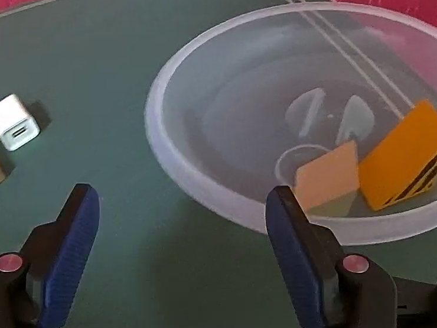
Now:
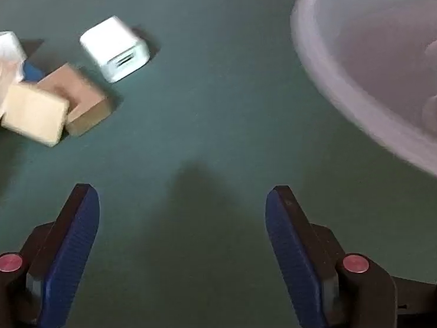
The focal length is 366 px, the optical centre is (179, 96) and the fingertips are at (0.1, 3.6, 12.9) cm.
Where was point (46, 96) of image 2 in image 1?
out of view
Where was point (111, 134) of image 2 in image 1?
[8, 195]
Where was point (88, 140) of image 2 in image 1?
out of view
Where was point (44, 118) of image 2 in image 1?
out of view
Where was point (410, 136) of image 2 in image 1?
[244, 199]
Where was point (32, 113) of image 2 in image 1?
out of view
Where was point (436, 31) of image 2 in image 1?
[307, 84]
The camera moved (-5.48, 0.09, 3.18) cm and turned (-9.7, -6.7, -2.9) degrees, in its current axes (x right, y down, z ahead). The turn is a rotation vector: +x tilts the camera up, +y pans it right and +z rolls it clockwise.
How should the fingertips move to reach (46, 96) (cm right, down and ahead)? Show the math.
In image 1: out of view, so can't triangulate
Estimated depth ≈ 20.7 cm
Right of the camera ≈ -7.8 cm
Down from the camera ≈ 0.0 cm
Offset = (right, down, depth) - fingertips = (-7.8, 0.0, 20.7) - (0.1, 3.6, 12.9) = (-7.9, -3.6, 7.8) cm
Would the fingertips close on that exact spot? no
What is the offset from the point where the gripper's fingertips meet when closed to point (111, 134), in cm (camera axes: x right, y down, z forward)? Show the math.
In image 1: (8, 195)
Lens distortion: too large to triangulate
Estimated depth ≈ 21.2 cm
Right of the camera = (x - centre x) · depth / focal length = (111 - 179) · 21.2 / 366 = -3.9 cm
Down from the camera = (y - centre y) · depth / focal length = (134 - 96) · 21.2 / 366 = 2.2 cm
Offset = (right, down, depth) - fingertips = (-3.9, 2.2, 21.2) - (0.1, 3.6, 12.9) = (-4.0, -1.4, 8.3) cm
Would the fingertips close on that exact spot? no
